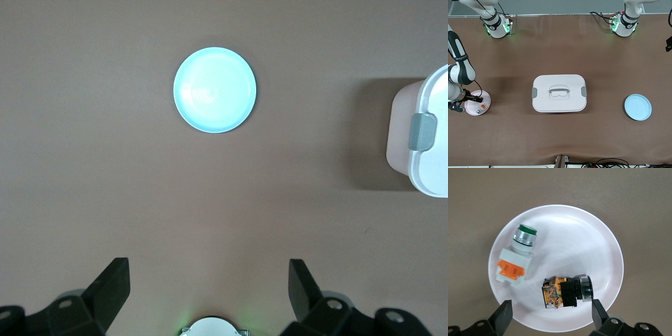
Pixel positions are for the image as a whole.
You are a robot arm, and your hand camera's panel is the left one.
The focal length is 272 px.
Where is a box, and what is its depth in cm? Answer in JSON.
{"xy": [427, 134], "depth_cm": 46.8}
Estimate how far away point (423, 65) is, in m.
0.59
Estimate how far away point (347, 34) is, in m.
0.58
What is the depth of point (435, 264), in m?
0.68
